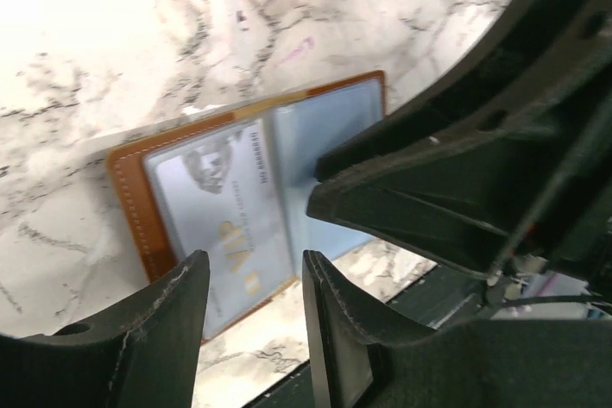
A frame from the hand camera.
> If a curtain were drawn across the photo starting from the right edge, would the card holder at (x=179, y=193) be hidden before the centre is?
no
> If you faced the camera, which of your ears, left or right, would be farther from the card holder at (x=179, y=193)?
left
